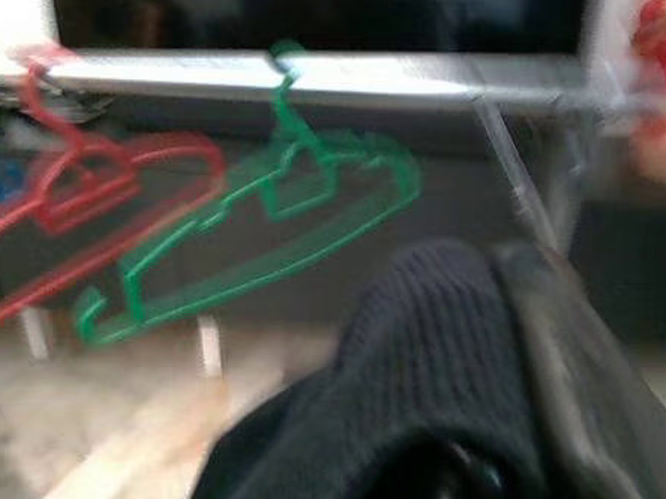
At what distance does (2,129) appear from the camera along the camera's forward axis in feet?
3.814

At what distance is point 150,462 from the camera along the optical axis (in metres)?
1.194

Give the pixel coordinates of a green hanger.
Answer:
(261,240)

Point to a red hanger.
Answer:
(60,203)

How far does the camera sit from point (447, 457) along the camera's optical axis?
79 mm

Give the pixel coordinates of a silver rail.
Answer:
(360, 81)

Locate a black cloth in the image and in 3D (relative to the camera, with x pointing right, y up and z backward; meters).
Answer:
(434,399), at (0.014, -0.020, -0.081)

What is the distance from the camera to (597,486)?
7.1cm
